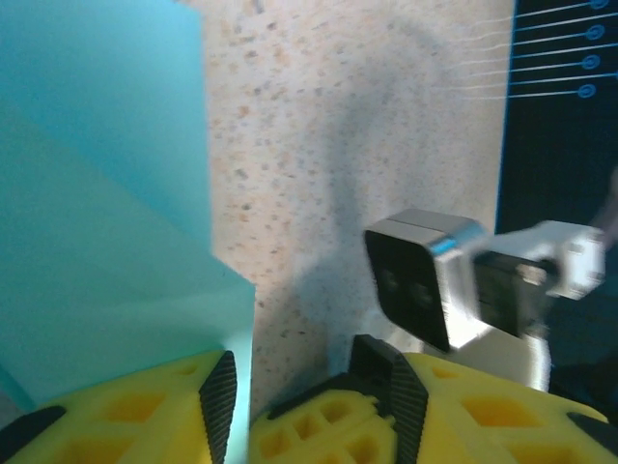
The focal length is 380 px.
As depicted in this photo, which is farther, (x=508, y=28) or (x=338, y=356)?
(x=508, y=28)

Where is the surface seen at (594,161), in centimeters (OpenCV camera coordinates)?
(39.8, -9.7, 51.9)

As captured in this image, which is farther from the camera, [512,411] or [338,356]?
[338,356]

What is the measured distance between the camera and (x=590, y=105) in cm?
51.0

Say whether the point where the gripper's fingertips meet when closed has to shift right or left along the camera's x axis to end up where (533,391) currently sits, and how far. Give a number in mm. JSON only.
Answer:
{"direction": "right", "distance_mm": 40}

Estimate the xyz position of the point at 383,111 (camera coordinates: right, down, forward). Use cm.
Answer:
(3.9, -6.3, 19.8)

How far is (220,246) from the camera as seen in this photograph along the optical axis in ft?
0.374

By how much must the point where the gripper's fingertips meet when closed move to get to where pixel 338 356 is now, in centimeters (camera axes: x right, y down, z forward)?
(1.3, 2.8, 9.3)

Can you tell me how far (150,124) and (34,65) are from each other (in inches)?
0.99

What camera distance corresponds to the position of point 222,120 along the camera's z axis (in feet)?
0.359

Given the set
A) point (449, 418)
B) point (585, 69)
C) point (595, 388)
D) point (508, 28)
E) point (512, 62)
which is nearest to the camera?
point (449, 418)

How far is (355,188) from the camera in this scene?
0.181 m

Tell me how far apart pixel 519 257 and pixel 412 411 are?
0.191 ft

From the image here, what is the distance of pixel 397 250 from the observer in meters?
0.128

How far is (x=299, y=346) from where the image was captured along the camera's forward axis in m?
0.156

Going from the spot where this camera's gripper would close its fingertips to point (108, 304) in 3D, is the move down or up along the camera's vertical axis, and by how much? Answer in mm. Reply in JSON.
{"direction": "up", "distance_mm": 18}

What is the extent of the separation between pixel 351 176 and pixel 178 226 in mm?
96

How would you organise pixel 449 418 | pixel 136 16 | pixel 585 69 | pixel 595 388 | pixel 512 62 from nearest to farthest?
pixel 449 418 < pixel 136 16 < pixel 595 388 < pixel 585 69 < pixel 512 62

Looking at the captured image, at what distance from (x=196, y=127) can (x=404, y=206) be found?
16.3 centimetres

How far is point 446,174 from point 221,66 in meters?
0.244

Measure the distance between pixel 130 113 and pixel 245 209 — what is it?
45mm

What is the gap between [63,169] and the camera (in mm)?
76

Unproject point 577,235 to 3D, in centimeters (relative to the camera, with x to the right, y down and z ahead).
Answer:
(8.4, 0.1, 11.6)

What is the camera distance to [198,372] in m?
0.076

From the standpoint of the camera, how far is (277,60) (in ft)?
0.412

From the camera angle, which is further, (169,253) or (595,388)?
(595,388)

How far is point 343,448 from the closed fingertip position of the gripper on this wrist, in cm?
4.2
